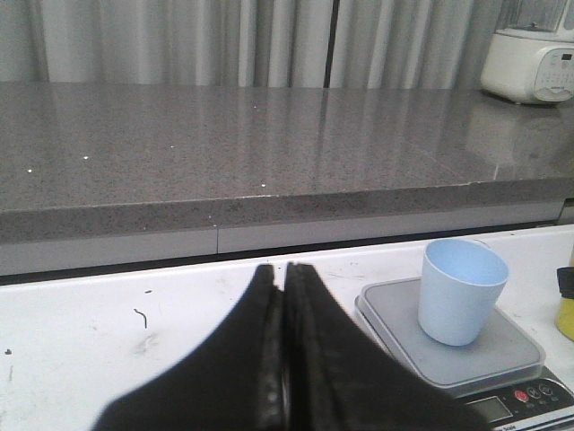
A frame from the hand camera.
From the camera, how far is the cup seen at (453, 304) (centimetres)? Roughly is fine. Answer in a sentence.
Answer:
In this image, the depth of the cup seen at (453, 304) is roughly 40 centimeters.
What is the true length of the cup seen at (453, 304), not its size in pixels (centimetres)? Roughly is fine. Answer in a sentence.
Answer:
The physical length of the cup seen at (453, 304) comes to roughly 10 centimeters.
